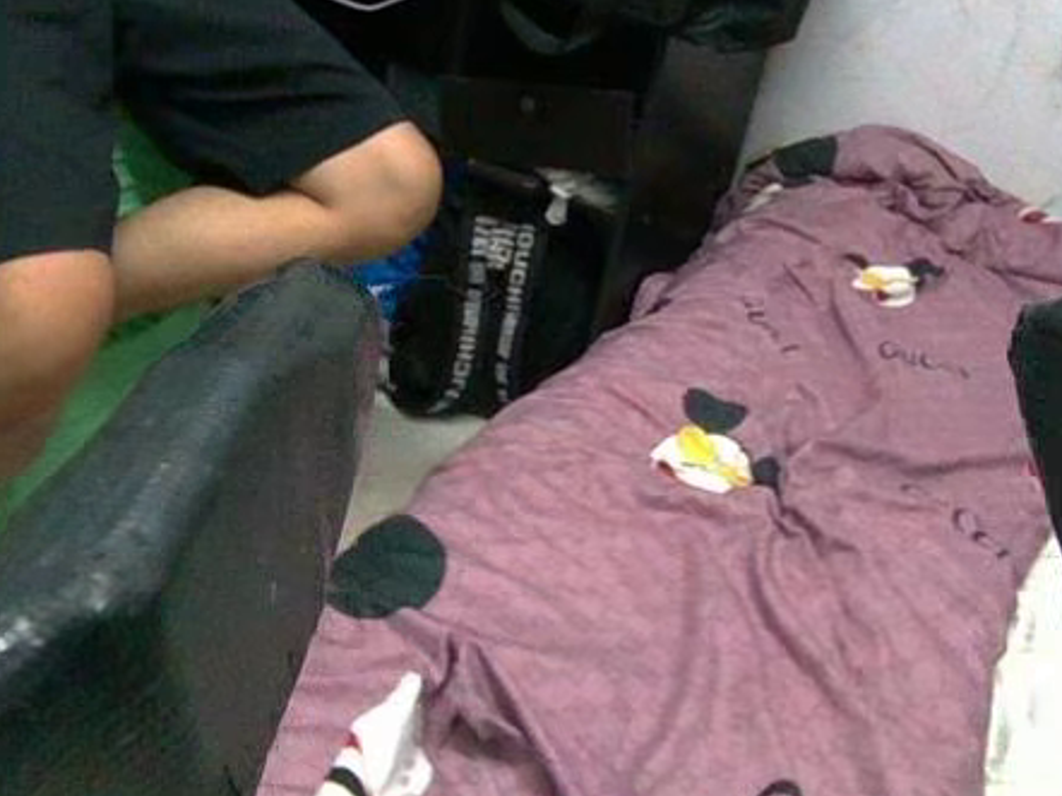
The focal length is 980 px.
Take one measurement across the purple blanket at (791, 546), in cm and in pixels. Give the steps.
True span ~ 41.3 cm
Endpoints: (446, 465), (1012, 599)
Span in pixels = sqrt((1012 - 446)**2 + (599 - 465)**2) = 582 px
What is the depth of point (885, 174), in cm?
129.3
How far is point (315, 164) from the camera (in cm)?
89.0
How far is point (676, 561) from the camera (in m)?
0.653
